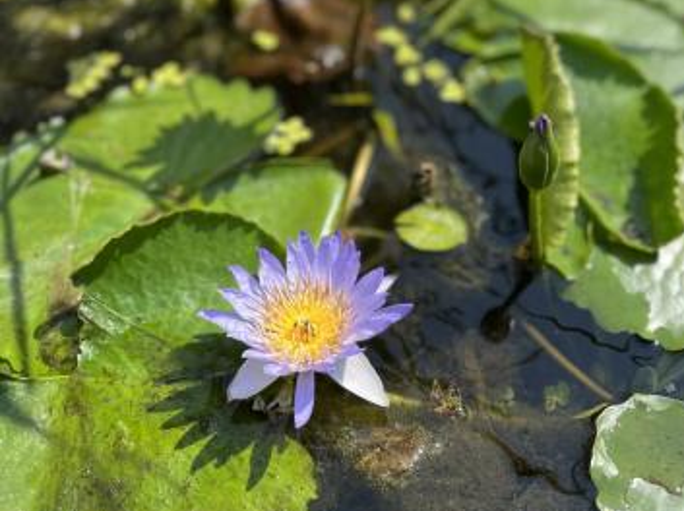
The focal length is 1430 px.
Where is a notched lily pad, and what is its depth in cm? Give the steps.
Position in the image: (173, 132)
Edges: (62, 150), (278, 115)
Size in pixels = √((278 - 62)² + (150 - 115)²) = 219 px
Physical size ≈ 14.0 cm
Distance = focal length × physical size / size in pixels = 1430 × 14.0 / 219 = 91.4 cm
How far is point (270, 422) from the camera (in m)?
0.779
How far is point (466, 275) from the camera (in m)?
0.880
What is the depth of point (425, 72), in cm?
102.9
